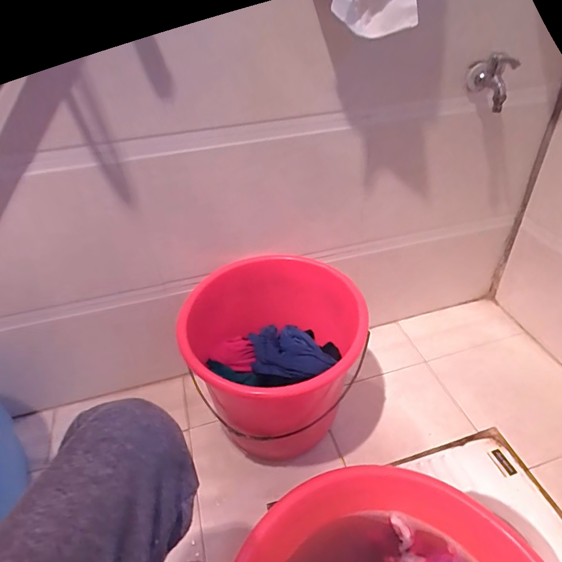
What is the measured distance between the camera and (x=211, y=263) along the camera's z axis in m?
0.891

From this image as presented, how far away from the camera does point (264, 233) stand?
2.926 ft

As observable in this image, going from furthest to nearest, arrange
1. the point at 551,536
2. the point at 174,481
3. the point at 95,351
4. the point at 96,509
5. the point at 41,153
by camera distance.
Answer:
the point at 95,351 → the point at 551,536 → the point at 41,153 → the point at 174,481 → the point at 96,509

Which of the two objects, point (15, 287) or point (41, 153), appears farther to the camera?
point (15, 287)

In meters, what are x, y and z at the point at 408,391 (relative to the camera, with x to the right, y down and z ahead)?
(0.309, 0.268, 0.969)

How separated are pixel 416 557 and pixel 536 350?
69.0 cm

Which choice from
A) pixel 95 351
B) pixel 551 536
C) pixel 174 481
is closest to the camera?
pixel 174 481

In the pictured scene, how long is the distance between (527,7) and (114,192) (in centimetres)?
81.3

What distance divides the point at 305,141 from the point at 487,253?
0.654 m

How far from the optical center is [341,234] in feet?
3.060

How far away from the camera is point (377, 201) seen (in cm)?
91.0

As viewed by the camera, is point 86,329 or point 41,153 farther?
point 86,329

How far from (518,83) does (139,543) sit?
99.1 cm

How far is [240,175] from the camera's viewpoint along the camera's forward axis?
790 millimetres

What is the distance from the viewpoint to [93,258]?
784 millimetres

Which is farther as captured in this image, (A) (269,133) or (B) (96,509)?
(A) (269,133)

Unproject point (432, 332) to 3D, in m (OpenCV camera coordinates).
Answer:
(0.424, 0.143, 1.114)

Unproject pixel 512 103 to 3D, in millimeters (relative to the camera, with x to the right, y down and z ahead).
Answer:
(489, -374, 841)

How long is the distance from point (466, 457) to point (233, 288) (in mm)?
616

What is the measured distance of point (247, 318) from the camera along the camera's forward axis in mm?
910

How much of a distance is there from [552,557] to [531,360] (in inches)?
18.76

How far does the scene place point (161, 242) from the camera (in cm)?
82.9

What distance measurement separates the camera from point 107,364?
969mm
